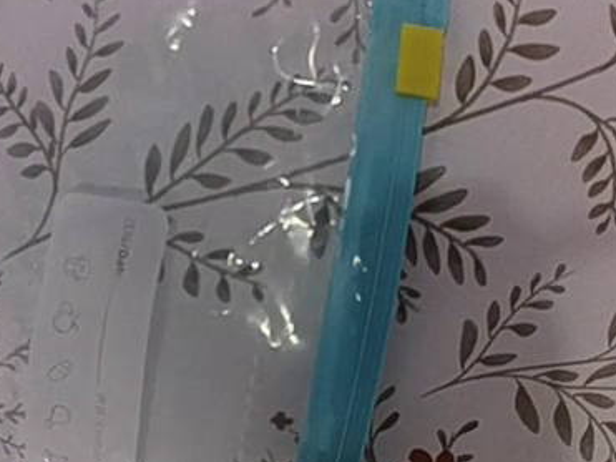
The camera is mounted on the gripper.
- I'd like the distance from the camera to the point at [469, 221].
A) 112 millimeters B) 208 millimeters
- A
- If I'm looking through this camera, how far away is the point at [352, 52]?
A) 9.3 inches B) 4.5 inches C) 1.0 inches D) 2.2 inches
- B
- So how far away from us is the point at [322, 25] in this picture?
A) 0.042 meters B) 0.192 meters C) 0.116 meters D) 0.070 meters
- C
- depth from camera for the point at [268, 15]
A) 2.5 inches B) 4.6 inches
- B
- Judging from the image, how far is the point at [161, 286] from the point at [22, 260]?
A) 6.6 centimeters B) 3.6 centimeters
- B
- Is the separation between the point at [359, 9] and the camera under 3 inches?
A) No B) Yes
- A
